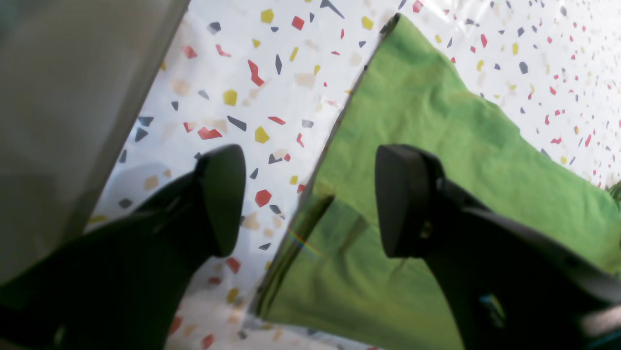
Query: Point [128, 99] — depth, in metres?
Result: The range from the camera to point [128, 99] is 0.184 m.
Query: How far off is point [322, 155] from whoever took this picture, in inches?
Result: Point [322, 155] has a depth from the camera of 9.2 in.
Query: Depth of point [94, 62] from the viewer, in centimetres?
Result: From where the picture was taken, point [94, 62] is about 17.7 cm away.
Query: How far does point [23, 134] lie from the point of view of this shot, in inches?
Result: From the lens, point [23, 134] is about 6.6 in away.
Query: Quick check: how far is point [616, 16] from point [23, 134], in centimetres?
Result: Straight-line distance, point [616, 16] to point [23, 134]: 68.9 cm.
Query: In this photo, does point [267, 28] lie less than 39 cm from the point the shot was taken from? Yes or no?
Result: Yes.
